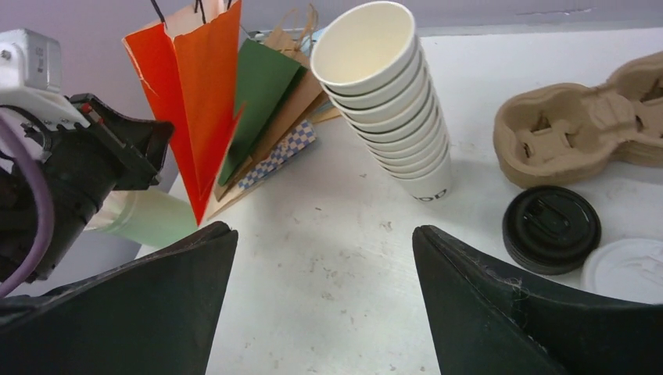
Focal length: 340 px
The point at (594, 58) appears at a camera distance of 454 mm.
Looking at the point at (305, 45) and the point at (305, 266), what sits nearer the lens is the point at (305, 266).
The camera depth at the point at (137, 349) is 75 mm.
Taking the point at (587, 320) as the reference, the point at (541, 19) is farther away by 464 mm.
From the look of it, the point at (106, 29) is 630 mm from the camera.
The 3D distance between the point at (587, 320) and the point at (541, 19) comes to 611 mm.
